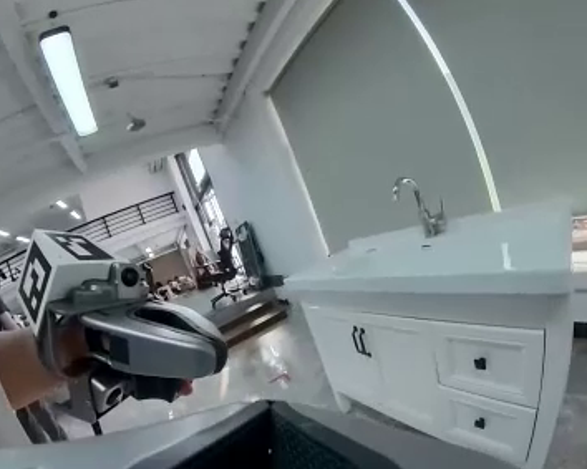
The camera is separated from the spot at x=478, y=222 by 845 millimeters.
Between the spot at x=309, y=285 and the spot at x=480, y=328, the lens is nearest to the spot at x=480, y=328.
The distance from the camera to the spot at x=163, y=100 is 2648 millimeters.
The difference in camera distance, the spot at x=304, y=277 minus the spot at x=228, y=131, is -2503 millimeters.
